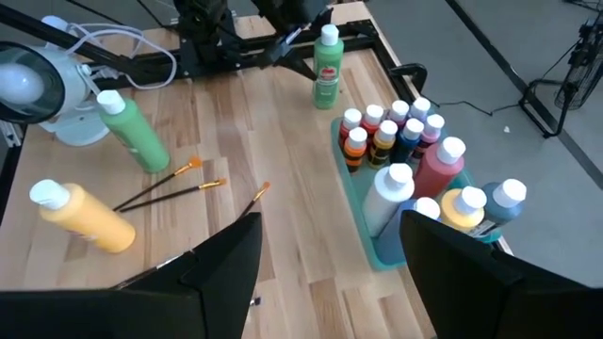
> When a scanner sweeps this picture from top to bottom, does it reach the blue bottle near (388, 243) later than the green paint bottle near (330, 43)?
yes
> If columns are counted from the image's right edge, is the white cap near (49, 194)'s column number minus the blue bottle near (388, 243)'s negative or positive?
positive
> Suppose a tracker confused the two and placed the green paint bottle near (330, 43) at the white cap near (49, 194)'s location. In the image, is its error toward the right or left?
left
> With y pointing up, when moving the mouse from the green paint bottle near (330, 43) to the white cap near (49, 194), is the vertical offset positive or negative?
negative
